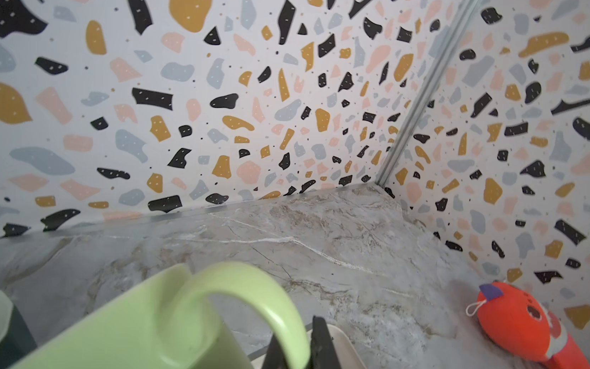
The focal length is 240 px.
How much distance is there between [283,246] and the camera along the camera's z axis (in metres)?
0.478

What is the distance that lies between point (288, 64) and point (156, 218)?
0.370m

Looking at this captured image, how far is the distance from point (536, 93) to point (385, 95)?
324mm

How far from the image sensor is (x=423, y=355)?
1.213 feet

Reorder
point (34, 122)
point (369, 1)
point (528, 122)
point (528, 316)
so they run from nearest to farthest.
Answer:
point (34, 122), point (528, 316), point (369, 1), point (528, 122)

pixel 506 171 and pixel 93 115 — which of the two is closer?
pixel 93 115

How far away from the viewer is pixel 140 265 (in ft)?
1.237

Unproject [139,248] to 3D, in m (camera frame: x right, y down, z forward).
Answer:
(-0.254, 0.098, 0.398)

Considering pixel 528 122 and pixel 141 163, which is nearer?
pixel 141 163

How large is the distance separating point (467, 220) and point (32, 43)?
2.924 feet

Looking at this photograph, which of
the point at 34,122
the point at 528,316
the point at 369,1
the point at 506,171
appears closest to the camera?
the point at 34,122

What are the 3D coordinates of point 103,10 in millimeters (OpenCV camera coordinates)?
(-228, -194, 308)

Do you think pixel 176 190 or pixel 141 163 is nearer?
pixel 141 163

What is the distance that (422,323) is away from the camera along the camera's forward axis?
1.366 ft

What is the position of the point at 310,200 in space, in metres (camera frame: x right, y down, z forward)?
(0.040, 0.042, 0.624)

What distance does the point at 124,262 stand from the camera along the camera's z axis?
373mm

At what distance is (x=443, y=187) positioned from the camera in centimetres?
69.3

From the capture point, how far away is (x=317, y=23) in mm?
449

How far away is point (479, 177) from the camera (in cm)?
61.8

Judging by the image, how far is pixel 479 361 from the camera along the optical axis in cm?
38.5

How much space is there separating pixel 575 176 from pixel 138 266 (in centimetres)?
85.5

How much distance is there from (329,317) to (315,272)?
0.084 meters

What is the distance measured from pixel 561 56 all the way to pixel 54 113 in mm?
908
